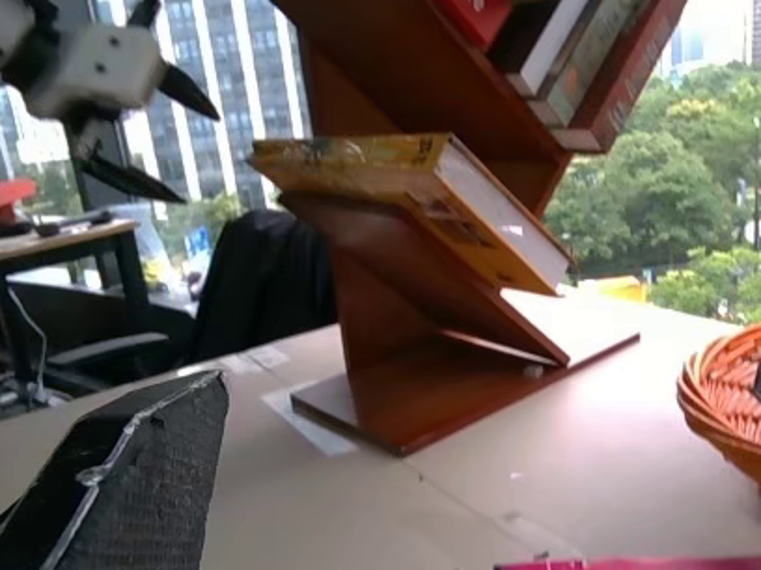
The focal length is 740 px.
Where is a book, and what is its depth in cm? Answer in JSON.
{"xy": [422, 174], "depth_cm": 45.8}
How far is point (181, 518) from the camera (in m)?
0.085
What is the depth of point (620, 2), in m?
0.565
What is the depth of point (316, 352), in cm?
78.8
